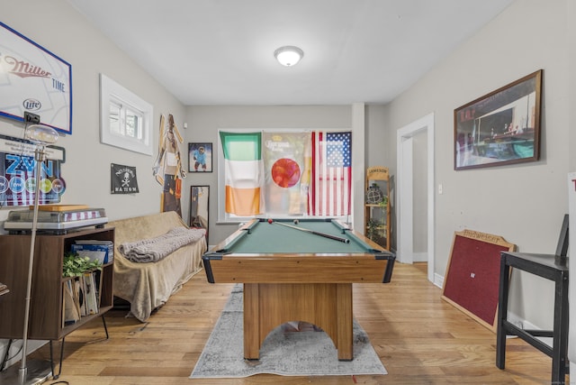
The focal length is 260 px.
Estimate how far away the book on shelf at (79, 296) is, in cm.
186.4
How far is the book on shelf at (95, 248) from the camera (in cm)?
198.1
